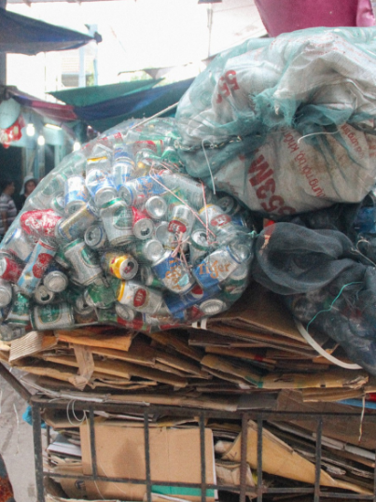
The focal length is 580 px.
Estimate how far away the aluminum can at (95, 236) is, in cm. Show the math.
Edges: (97, 222), (96, 250)
Physical size ≈ 8.9 cm
Size in pixels = √((97 - 96)² + (250 - 222)²) = 28 px
Distance from the camera = focal length × physical size / size in pixels = 580 × 8.9 / 28 = 184.4 cm
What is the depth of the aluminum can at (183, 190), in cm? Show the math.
Edges: (162, 172), (205, 203)
Physical size ≈ 17.3 cm
Size in pixels = √((205 - 162)² + (203 - 172)²) = 53 px
Distance from the camera = focal length × physical size / size in pixels = 580 × 17.3 / 53 = 189.3 cm
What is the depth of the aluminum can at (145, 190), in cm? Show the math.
Edges: (124, 200), (160, 178)
Physical size ≈ 13.7 cm
Size in pixels = √((160 - 124)² + (200 - 178)²) = 42 px
Distance from the camera = focal length × physical size / size in pixels = 580 × 13.7 / 42 = 189.2 cm
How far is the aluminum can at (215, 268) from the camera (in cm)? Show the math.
Edges: (197, 282), (232, 256)
Physical size ≈ 13.3 cm
Size in pixels = √((232 - 197)² + (282 - 256)²) = 44 px
Distance from the camera = focal length × physical size / size in pixels = 580 × 13.3 / 44 = 175.3 cm
